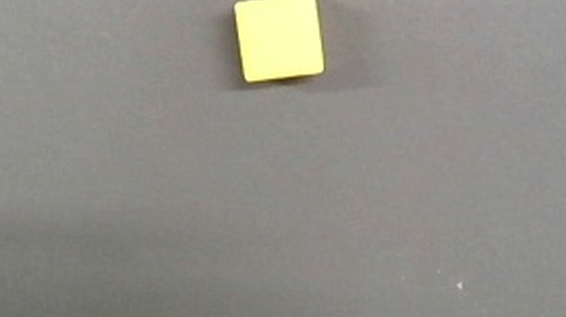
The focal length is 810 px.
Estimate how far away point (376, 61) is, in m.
0.547
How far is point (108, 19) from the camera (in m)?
0.548
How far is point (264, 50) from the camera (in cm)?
50.3
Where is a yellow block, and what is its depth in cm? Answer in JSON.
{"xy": [280, 25], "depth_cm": 50.2}
